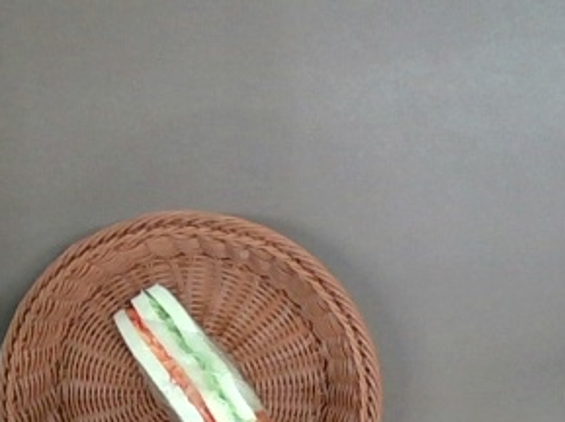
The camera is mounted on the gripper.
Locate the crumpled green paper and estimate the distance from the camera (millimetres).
This image doesn't seem to have a crumpled green paper in it.
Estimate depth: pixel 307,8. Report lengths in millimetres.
602 millimeters
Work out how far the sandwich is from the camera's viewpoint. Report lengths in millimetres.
525 millimeters
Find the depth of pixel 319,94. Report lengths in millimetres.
606 millimeters
